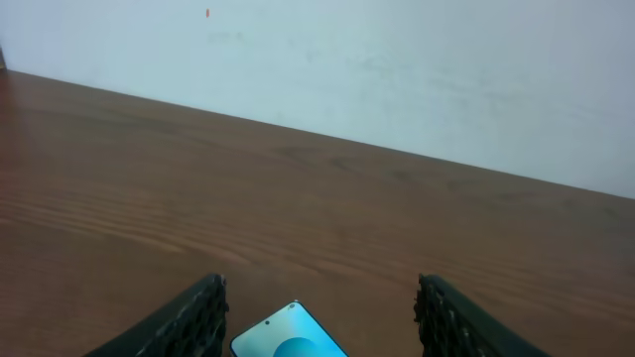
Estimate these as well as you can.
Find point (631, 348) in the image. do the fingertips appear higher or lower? Higher.
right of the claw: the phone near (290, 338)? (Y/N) N.
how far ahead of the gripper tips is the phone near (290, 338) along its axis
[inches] 3.8in.
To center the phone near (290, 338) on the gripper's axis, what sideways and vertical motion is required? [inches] Left: 0.9in and down: 5.8in.
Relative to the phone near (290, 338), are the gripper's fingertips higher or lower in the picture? Higher.
